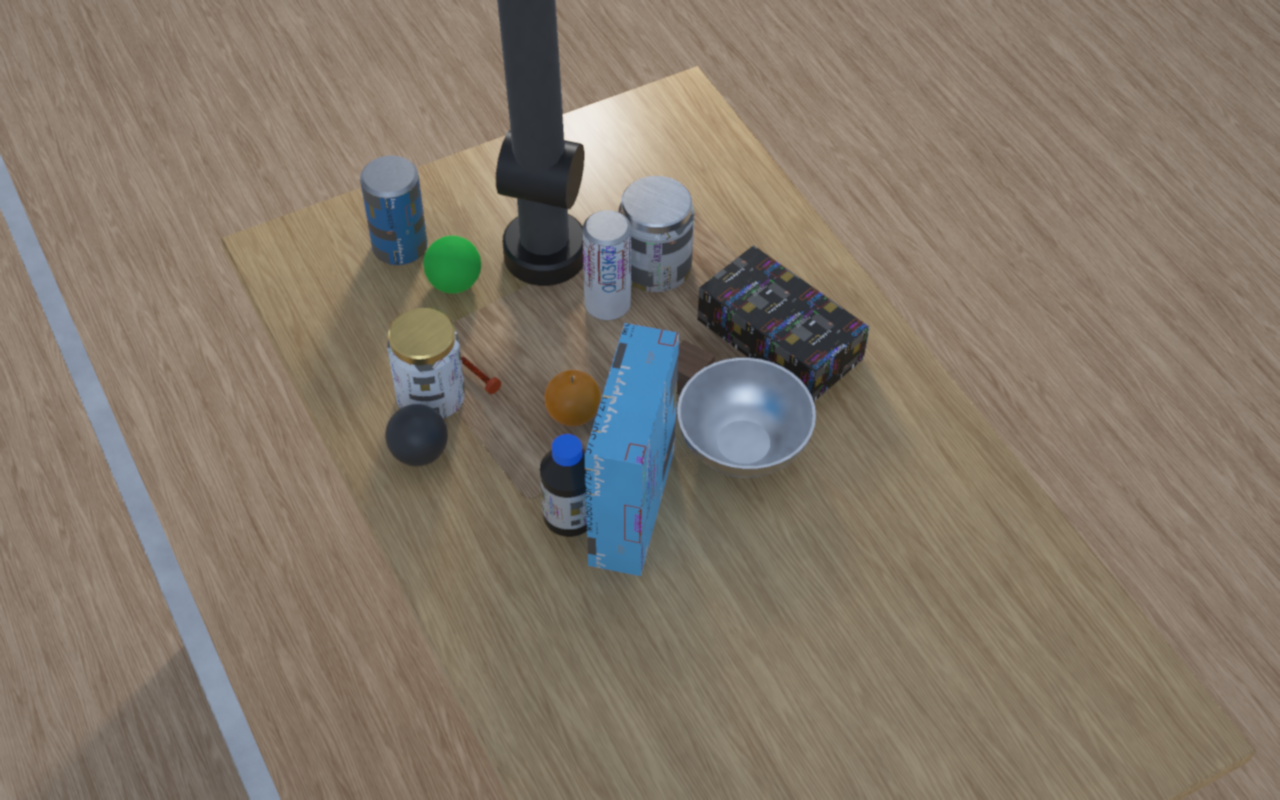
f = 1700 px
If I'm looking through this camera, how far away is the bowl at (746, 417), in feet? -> Somewhere near 6.1 ft.
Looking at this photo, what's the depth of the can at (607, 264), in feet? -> Close to 6.1 ft.
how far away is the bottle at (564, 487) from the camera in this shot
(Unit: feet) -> Looks like 5.6 ft.
